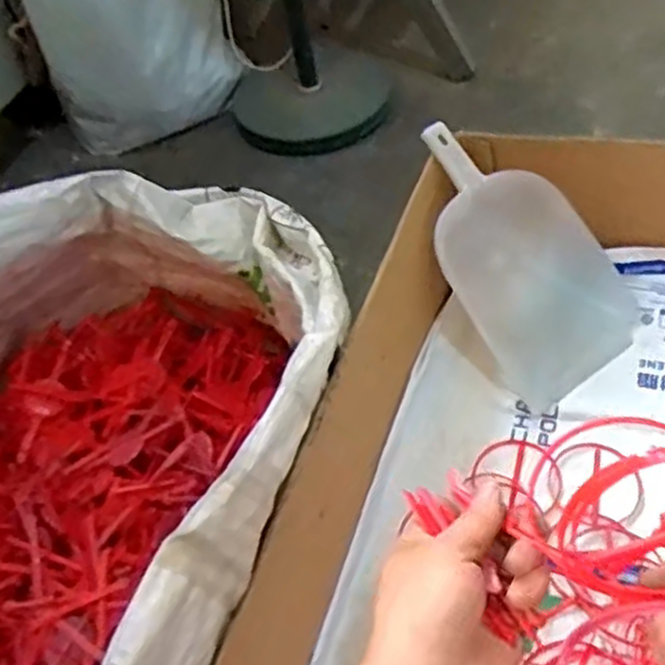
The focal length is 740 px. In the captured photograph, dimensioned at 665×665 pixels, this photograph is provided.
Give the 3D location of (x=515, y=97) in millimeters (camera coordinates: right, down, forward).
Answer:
(336, -432, 1312)

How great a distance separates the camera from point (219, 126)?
51.57 inches

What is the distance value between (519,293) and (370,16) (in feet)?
3.460

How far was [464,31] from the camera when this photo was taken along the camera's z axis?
1.389m

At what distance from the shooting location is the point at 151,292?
873 mm

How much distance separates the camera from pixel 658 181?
0.770 metres

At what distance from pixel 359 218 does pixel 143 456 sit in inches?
24.94

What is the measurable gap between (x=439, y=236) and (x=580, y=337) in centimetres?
19.7

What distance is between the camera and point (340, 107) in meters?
1.305

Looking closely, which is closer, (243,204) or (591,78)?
(243,204)

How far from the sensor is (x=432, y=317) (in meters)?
0.856

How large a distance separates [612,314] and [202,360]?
467mm

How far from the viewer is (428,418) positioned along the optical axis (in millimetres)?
783

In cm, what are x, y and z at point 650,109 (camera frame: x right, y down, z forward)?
(57.4, -40.2, 127.2)

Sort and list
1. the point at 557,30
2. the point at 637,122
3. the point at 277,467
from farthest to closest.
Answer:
the point at 557,30 > the point at 637,122 > the point at 277,467

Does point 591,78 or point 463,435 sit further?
point 591,78

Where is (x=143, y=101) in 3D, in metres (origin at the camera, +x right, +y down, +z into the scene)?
(-0.332, -0.407, 1.294)

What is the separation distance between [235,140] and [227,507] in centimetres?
88.9

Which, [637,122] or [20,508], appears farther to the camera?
[637,122]

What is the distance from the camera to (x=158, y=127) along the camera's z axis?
132.1 centimetres

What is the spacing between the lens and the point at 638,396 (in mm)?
767

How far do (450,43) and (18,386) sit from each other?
950 millimetres

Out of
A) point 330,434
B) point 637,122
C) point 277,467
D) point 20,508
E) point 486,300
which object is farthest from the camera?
point 637,122
